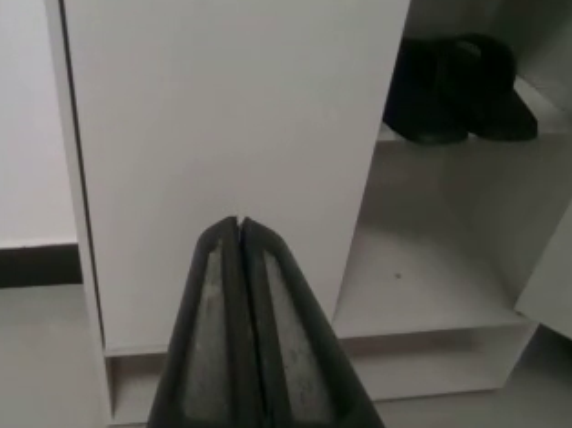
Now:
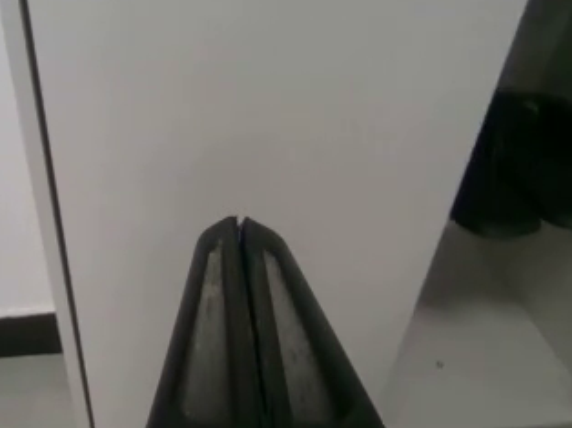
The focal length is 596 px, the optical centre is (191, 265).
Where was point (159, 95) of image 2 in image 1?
[162, 0]
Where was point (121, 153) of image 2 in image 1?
[134, 46]
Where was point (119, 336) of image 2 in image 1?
[129, 206]
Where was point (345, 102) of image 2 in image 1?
[297, 11]
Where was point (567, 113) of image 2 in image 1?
[495, 53]
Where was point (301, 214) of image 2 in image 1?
[268, 103]
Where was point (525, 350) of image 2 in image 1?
[471, 265]
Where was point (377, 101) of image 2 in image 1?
[322, 10]
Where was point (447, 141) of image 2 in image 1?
[376, 45]
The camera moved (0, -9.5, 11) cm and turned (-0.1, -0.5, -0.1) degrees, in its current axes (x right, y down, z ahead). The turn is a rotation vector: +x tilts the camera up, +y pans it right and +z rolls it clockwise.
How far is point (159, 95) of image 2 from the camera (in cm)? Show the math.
Match in image 1: (162, 0)
Lens distortion: small
Corrected for the turn = (162, 0) rotated by (0.1, 0.5, 0.1) degrees = (168, -1)
Shift in y = -1 - 95 = -96 px
Pixels from centre = -1 - 265 = -266 px
Depth = (focal length * move down - pixels from centre * move ahead) / shift = (596 * (-9.5) - (-266) * 11) / (-96) = (-5662 - (-2926)) / (-96) = -2736 / (-96) = 28.5 cm
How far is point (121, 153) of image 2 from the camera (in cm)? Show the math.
Match in image 1: (134, 46)
Lens distortion: small
Corrected for the turn = (134, 46) rotated by (0.1, 0.5, 0.1) degrees = (140, 45)
Shift in y = 45 - 153 = -108 px
Pixels from centre = 45 - 265 = -220 px
Depth = (focal length * move down - pixels from centre * move ahead) / shift = (596 * (-9.5) - (-220) * 11) / (-108) = (-5662 - (-2420)) / (-108) = -3242 / (-108) = 30.0 cm
